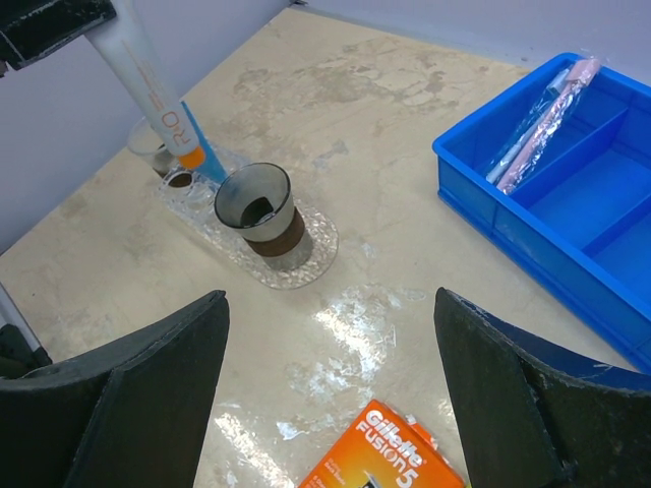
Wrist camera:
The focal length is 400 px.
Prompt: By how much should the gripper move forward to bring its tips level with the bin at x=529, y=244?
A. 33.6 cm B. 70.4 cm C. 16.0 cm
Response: C

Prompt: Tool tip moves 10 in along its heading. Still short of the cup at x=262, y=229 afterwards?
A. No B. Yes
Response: A

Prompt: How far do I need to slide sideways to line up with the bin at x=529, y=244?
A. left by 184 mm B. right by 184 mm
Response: B

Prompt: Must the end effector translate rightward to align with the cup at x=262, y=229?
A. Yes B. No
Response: B

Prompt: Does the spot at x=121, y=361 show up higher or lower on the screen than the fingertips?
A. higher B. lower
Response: B

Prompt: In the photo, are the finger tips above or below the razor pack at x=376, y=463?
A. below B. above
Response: B

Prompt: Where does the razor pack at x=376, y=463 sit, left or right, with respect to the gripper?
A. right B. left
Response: A

